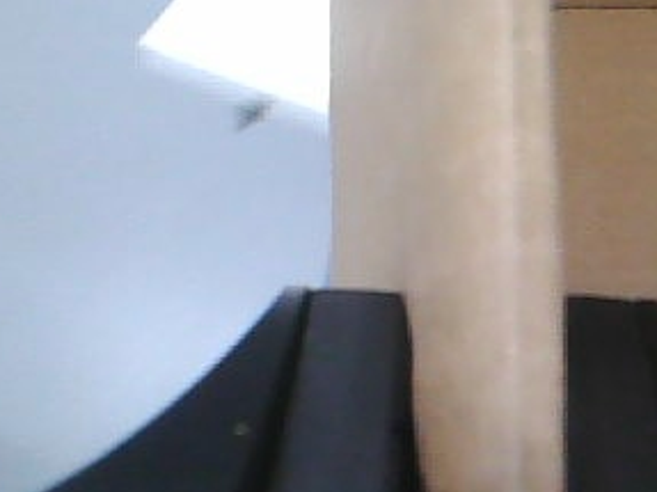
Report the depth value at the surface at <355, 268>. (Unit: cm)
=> Roughly 15.5cm
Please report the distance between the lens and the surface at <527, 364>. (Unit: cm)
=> Roughly 9.1cm
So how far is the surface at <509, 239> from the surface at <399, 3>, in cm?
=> Roughly 3.8cm
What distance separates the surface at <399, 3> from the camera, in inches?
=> Roughly 4.7in
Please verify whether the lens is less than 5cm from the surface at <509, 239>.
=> No
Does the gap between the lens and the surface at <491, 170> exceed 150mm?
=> No
